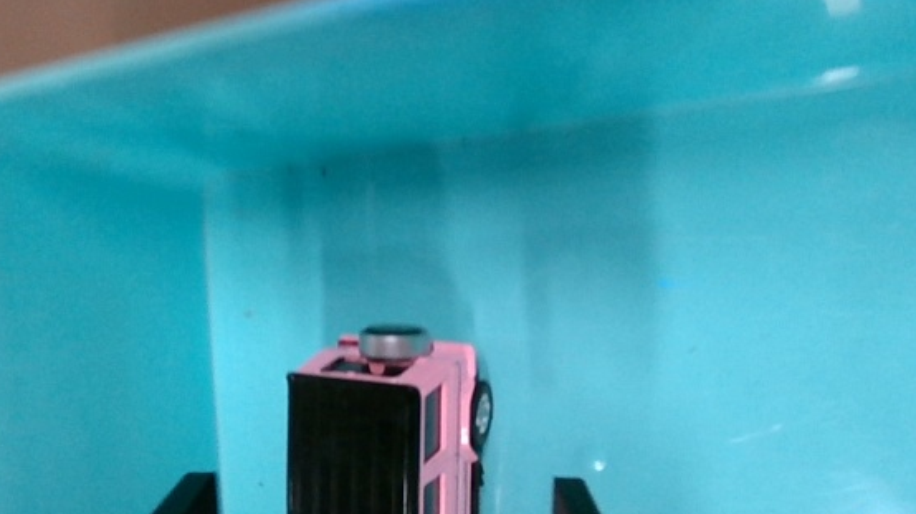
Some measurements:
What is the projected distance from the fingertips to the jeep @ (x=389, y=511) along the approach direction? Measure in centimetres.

0.7cm.

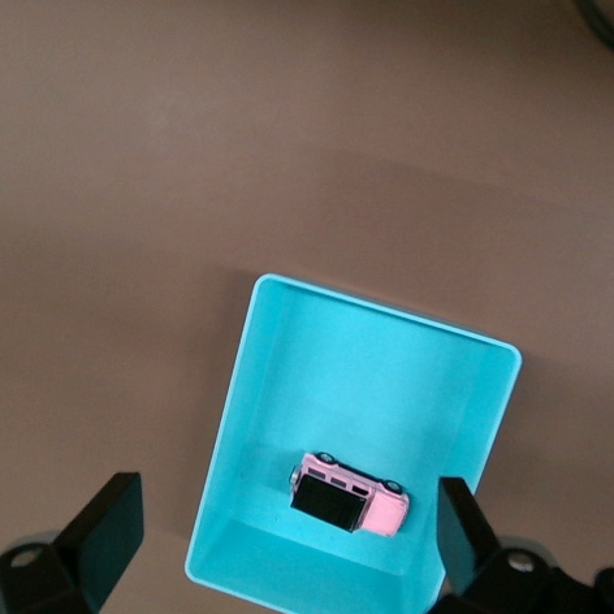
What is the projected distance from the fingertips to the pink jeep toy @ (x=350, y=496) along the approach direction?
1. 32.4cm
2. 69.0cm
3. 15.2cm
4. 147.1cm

1

